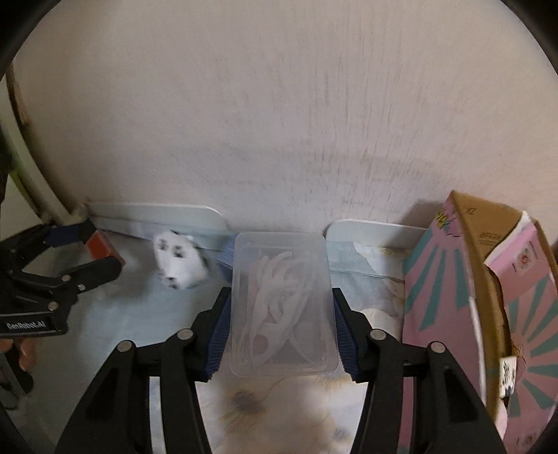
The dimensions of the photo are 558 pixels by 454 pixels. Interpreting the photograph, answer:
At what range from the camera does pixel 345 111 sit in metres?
0.132

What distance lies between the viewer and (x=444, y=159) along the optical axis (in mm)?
138

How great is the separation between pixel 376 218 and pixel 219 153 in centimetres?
16.7

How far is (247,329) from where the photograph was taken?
0.107m

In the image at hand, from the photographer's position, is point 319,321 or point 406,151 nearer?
point 319,321

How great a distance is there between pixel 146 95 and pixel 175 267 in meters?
0.164

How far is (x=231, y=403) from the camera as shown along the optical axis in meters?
0.132

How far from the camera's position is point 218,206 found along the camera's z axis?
0.230 m

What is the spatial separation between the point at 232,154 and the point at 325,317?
5.94 inches

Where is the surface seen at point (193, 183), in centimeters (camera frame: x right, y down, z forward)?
(-9.1, -5.6, 20.9)

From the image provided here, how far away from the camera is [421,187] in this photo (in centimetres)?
16.7

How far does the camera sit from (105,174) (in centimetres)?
20.7

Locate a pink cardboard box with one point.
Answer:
(446, 297)

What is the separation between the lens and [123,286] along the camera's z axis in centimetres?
19.6

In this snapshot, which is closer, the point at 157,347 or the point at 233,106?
the point at 157,347

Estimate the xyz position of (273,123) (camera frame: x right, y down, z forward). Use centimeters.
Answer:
(-0.5, -8.7, 14.9)

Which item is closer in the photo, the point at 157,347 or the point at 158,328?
the point at 157,347

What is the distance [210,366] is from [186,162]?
0.185 metres
